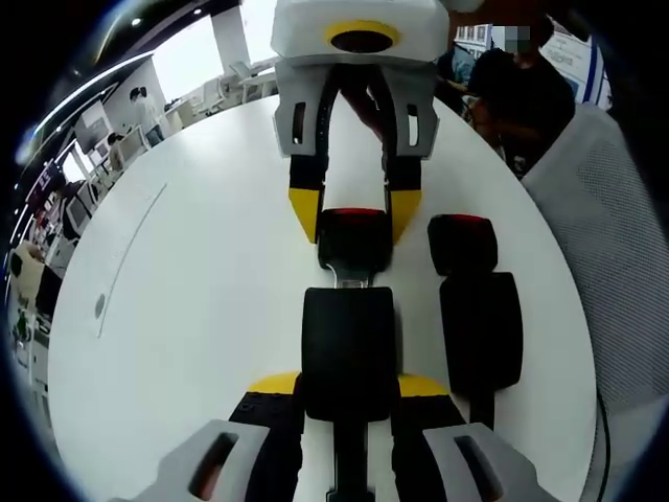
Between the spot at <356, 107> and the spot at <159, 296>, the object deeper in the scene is the spot at <159, 296>.
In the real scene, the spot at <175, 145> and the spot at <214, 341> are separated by 59.0 centimetres, point to point.
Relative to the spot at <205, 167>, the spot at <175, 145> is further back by 12.4 centimetres.
